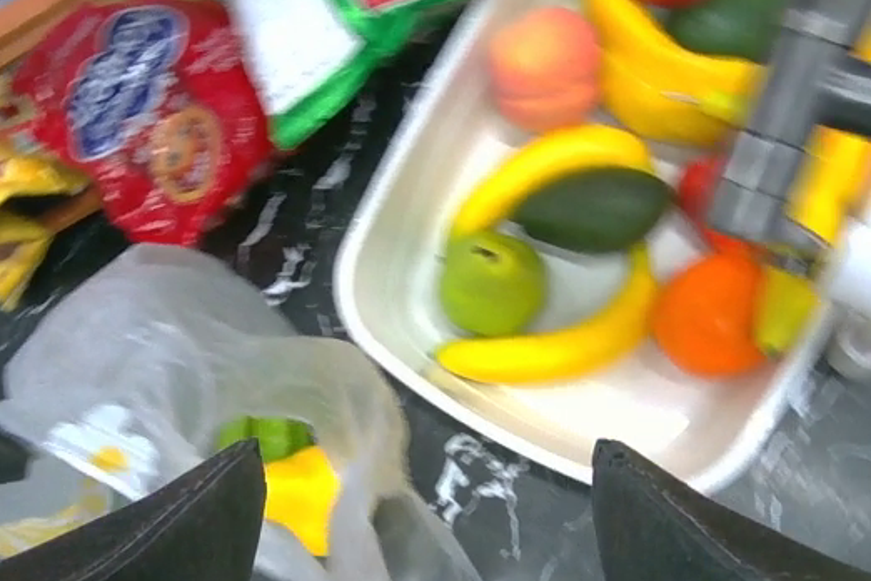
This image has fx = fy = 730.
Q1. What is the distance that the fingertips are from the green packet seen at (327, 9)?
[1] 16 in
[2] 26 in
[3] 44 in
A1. 1

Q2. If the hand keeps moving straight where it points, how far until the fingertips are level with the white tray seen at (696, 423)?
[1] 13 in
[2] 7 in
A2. 2

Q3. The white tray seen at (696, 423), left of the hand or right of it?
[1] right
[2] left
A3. 1

